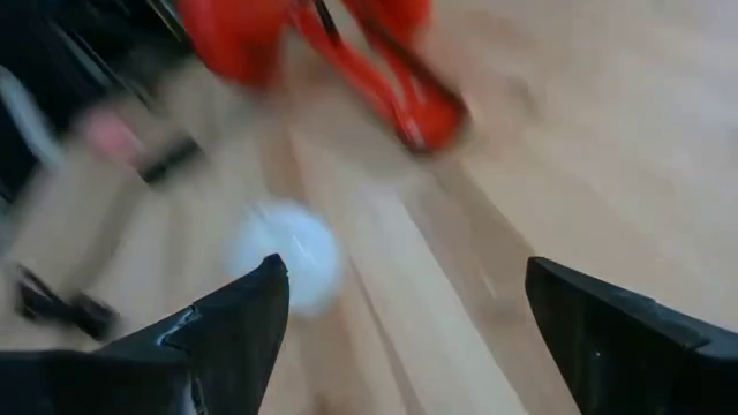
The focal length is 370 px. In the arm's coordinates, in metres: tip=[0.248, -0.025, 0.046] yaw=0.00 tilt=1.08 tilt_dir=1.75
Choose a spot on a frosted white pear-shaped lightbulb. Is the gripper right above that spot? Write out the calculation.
Frosted white pear-shaped lightbulb: at (280, 229)
Where the gripper would land: (450, 350)
Gap right in the picture ≈ -0.097 m
Gap up in the picture ≈ 0.086 m
Picture right, in the arm's axes = (cos(yaw), sin(yaw)) = (cos(0.00), sin(0.00)) = (1.000, 0.000)
Picture up, in the arm's axes = (-sin(yaw), cos(yaw)) = (0.000, 1.000)
Move = gap right × picture right + gap up × picture up = -0.097 × (1.000, 0.000) + 0.086 × (0.000, 1.000) = (-0.097, 0.086) m
New position = tip + move = (0.248, -0.025) + (-0.097, 0.086) = (0.151, 0.061) m
Distance to move = √((-0.097)² + 0.086²) = 0.130 m
Lined up (within 0.02 m)? 0.130 ≥ 0.02, so no
